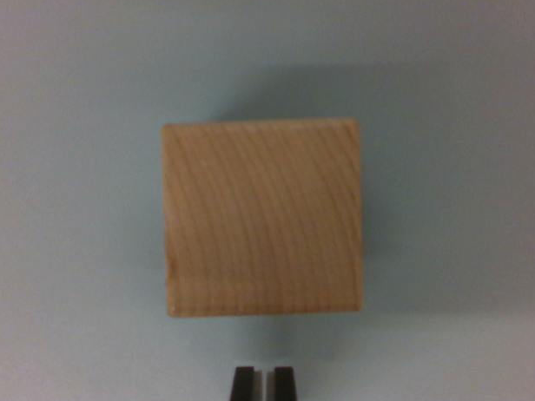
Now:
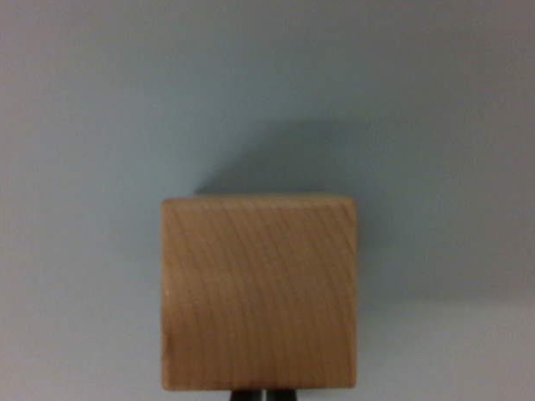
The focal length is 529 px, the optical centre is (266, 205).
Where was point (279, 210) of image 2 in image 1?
moved
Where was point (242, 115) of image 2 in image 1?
out of view
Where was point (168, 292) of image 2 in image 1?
moved
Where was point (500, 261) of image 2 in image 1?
[505, 25]
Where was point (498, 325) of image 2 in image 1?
[502, 93]
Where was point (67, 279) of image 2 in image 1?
[59, 41]
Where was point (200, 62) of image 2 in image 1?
out of view
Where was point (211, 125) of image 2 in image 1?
out of view
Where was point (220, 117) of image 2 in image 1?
out of view
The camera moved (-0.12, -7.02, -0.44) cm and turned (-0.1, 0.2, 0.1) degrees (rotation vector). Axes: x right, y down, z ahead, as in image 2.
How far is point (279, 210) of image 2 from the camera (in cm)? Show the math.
In image 1: it moved, so can't triangulate
Depth by eye ≈ 11.7 cm
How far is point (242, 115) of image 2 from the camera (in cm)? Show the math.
In image 1: out of view, so can't triangulate
Depth by eye ≈ 15.8 cm
